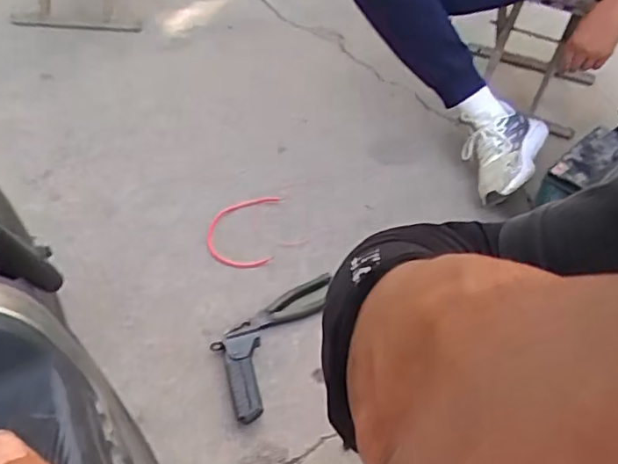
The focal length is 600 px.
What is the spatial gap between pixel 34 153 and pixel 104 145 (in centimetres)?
13.0

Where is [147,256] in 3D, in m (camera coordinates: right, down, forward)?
(-0.275, 0.041, 1.036)

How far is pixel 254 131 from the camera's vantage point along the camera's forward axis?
1259 millimetres

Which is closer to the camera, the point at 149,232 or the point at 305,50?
the point at 149,232

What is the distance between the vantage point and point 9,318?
44.7cm

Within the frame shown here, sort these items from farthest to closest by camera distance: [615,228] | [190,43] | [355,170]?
[190,43]
[355,170]
[615,228]

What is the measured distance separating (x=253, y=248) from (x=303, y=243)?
86 mm

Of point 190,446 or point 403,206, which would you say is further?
point 403,206

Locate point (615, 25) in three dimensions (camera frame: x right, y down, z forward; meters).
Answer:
(0.535, -0.359, 1.015)

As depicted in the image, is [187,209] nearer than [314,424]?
No

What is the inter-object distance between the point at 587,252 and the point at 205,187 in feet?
3.088

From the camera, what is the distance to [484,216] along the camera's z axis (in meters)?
1.101

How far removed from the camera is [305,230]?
1070mm

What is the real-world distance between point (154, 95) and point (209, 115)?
0.129 meters

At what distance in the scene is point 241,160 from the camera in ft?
3.972

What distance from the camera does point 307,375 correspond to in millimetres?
867

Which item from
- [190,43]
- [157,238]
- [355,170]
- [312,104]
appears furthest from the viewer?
[190,43]

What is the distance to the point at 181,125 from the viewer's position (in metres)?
1.268

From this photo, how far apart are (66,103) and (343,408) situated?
1.177m

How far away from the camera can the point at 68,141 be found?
1180mm

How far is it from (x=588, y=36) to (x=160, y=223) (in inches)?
32.57

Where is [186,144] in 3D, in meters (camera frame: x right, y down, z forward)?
(-0.249, -0.178, 1.237)

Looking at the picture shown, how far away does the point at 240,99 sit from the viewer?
4.242 feet
